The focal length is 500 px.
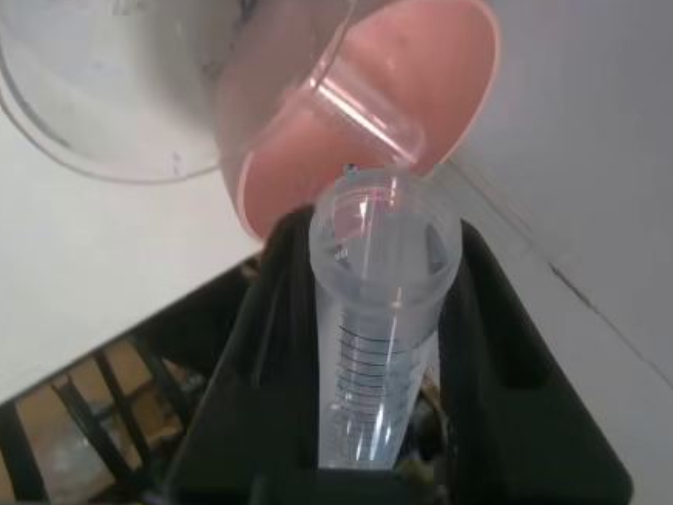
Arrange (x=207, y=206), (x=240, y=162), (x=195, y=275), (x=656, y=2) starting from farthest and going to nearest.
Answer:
(x=195, y=275), (x=207, y=206), (x=656, y=2), (x=240, y=162)

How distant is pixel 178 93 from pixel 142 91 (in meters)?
0.018

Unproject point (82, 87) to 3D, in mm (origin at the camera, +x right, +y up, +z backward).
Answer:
(-108, 70, -210)

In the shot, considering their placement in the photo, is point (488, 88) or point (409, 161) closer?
point (488, 88)

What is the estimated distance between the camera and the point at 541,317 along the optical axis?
45.5cm

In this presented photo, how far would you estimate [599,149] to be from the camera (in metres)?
0.305

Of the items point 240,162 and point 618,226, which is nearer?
point 240,162

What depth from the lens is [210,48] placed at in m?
0.234

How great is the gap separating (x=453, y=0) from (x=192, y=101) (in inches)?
5.22

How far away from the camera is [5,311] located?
0.929 ft

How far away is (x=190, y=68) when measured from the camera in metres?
0.236

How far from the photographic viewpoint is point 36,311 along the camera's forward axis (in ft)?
0.984

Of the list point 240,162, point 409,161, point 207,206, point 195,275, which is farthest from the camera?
point 195,275

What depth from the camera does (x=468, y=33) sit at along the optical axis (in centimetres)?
23.8

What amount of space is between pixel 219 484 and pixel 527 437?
0.043 m

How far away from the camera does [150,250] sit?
1.056 ft

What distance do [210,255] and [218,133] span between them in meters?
0.140

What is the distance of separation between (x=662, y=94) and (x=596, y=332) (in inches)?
8.24

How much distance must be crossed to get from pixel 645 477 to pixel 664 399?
12.1cm

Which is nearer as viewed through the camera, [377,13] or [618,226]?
[377,13]

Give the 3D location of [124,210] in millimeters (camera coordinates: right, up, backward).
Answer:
(-120, 24, -281)

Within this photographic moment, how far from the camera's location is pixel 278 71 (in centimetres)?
19.2

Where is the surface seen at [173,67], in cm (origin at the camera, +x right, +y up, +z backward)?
(-7.5, 8.5, -22.9)
